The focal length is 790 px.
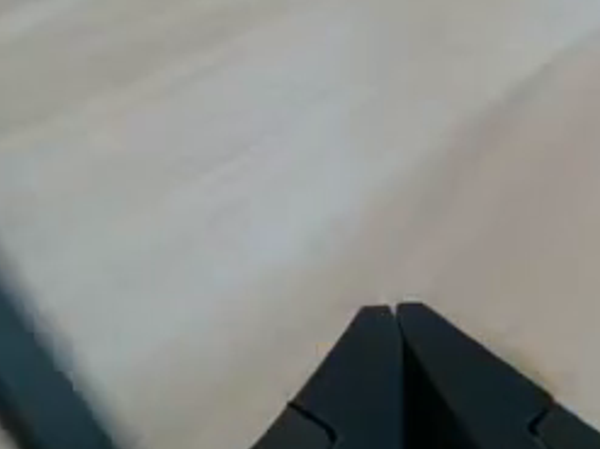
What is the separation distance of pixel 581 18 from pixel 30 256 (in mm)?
183

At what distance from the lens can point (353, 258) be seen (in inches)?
7.90

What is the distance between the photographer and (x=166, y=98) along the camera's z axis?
204 millimetres

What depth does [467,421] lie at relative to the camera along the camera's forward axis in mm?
72

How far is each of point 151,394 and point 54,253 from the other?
3.9 centimetres

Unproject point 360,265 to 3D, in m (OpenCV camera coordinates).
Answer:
(0.015, 0.010, 0.200)

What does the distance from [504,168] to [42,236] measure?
0.125 meters

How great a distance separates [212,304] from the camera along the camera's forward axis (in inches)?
7.38

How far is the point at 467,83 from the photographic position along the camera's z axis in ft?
0.753

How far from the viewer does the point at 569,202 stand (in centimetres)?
22.3

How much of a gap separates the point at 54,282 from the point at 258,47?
85mm

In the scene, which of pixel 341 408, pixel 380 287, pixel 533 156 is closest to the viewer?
pixel 341 408

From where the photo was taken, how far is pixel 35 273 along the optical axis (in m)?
0.180

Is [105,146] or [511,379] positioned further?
[105,146]

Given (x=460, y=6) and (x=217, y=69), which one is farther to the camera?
(x=460, y=6)

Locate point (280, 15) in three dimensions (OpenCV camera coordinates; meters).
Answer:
(-0.005, -0.059, 0.222)

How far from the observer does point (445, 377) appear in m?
0.082

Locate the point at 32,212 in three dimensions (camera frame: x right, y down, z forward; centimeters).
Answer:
(-6.2, -0.3, 18.4)

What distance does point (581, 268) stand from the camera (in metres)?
0.216

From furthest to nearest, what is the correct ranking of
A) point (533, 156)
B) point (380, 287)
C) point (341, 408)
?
point (533, 156)
point (380, 287)
point (341, 408)

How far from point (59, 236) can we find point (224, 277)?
4.0 cm

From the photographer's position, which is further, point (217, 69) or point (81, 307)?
point (217, 69)

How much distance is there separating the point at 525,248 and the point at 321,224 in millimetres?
58
